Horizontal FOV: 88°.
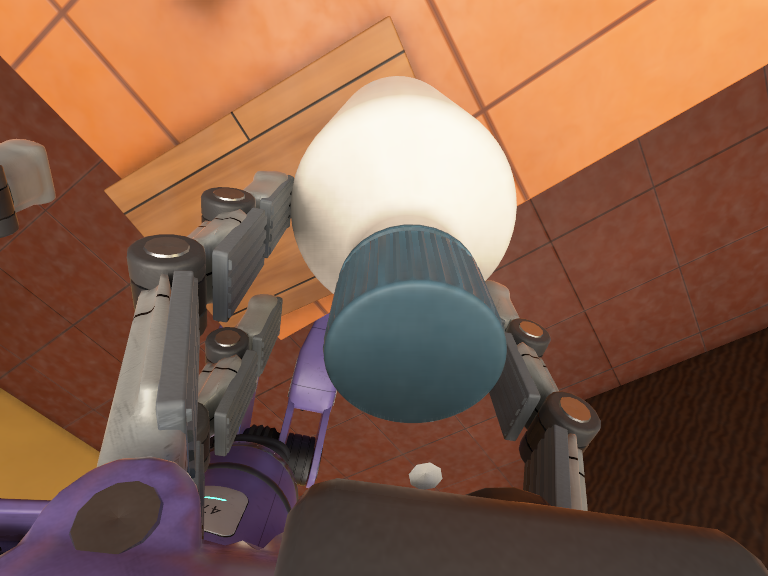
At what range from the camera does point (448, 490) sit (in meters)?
2.20

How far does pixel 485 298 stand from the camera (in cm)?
7.9

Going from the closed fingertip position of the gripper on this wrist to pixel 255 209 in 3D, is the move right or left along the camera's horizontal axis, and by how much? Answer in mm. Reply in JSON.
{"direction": "left", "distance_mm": 35}

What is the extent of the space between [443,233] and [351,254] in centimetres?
2.3

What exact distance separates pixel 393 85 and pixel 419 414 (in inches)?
5.63

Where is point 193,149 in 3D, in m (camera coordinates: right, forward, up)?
(-0.191, 0.398, 0.139)

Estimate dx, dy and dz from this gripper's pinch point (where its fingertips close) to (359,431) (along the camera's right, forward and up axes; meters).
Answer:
(-0.120, 1.808, -0.704)

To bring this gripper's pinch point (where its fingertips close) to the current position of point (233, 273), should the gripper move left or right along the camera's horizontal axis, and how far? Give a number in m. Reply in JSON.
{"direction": "left", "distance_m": 0.034}

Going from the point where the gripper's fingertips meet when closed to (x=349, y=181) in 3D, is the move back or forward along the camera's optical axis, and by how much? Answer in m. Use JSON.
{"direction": "back", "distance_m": 0.032}

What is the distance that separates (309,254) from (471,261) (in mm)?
71

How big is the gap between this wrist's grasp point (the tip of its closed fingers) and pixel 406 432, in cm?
194.5

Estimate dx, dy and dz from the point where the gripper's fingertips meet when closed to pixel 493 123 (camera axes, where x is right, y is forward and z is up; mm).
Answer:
(112, 245, 171)

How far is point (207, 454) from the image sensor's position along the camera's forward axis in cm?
11.9

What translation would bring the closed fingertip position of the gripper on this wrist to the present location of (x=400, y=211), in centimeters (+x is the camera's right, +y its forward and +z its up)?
(0.6, -4.2, 2.7)

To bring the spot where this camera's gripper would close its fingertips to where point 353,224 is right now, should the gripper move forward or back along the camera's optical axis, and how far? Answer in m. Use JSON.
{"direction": "back", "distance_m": 0.034}

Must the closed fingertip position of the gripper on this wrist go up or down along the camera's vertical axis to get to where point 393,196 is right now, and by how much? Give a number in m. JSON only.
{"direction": "up", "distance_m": 0.032}

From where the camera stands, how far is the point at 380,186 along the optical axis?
117 millimetres

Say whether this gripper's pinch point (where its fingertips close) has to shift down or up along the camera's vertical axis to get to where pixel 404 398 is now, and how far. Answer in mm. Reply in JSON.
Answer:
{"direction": "down", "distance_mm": 18}

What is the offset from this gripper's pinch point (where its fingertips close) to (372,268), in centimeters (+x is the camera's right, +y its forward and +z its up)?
(-0.1, -7.2, 1.0)

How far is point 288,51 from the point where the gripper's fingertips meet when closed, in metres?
0.32
